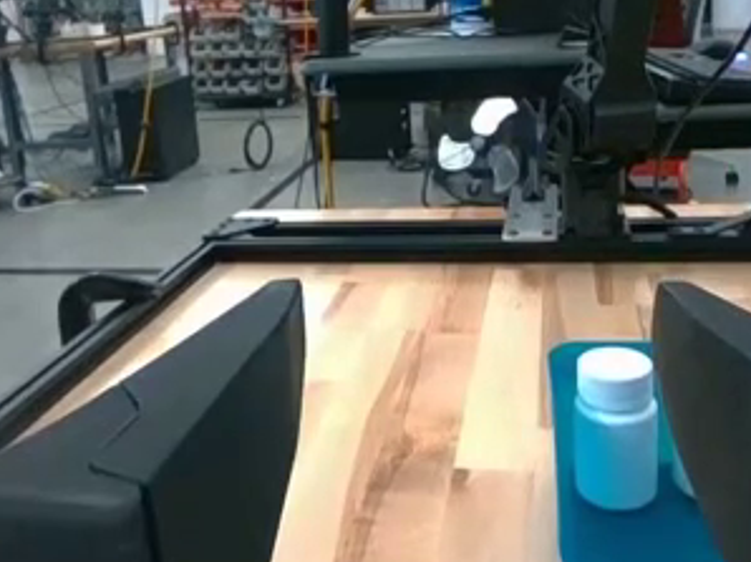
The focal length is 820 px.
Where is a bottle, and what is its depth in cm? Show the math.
Pixel: (616, 407)
Endpoints: (613, 510), (619, 349)
Span in the image = √((619 − 613)² + (510 − 349)²) = 161 px
Actual span ≈ 7.5 cm
Distance from the camera = focal length × actual span / span in the image = 820 × 7.5 / 161 = 38.2 cm
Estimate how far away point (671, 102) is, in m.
0.95
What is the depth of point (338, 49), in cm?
112.1
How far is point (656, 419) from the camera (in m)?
0.39
